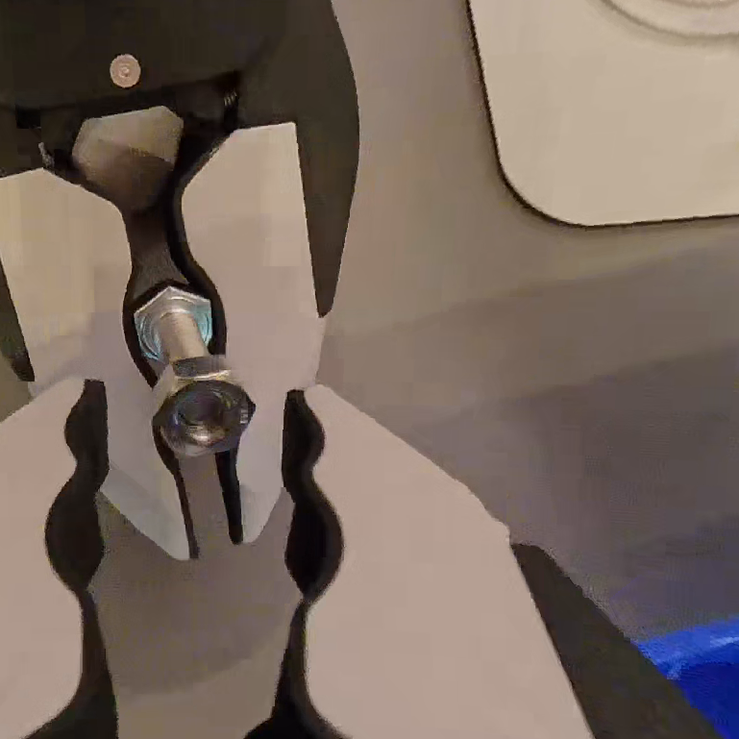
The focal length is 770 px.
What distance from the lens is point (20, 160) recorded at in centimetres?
14.6

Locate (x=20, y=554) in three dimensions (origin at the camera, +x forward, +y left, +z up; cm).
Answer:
(8.0, 4.0, -2.1)

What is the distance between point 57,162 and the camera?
6.19 inches

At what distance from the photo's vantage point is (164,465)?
162 millimetres

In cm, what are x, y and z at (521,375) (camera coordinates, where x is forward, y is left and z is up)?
(28.0, -4.4, -0.4)

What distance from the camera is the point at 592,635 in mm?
85

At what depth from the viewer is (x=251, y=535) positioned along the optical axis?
0.588 ft

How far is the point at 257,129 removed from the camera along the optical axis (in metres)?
0.162

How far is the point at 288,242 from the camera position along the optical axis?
0.550 ft

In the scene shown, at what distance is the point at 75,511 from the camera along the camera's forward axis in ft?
0.297

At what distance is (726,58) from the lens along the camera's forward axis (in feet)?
1.102
